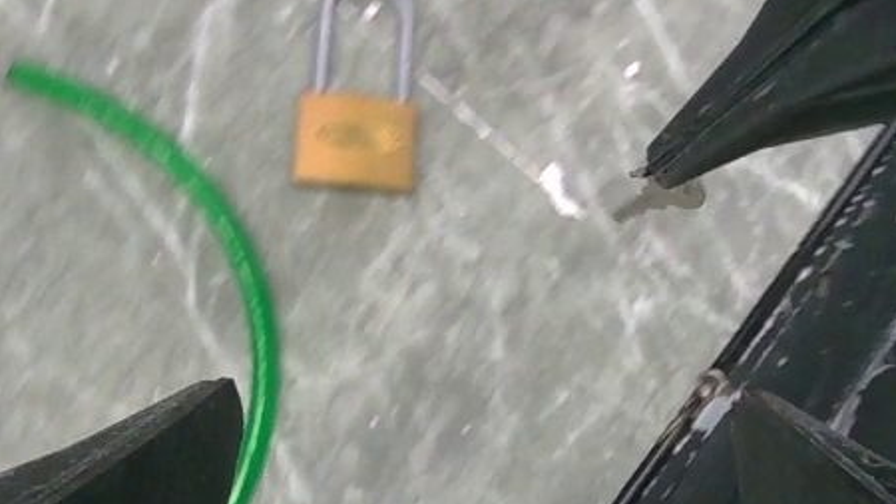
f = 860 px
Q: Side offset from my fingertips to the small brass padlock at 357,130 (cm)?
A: 7.5 to the left
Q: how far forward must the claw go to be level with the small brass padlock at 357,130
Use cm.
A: 24.6
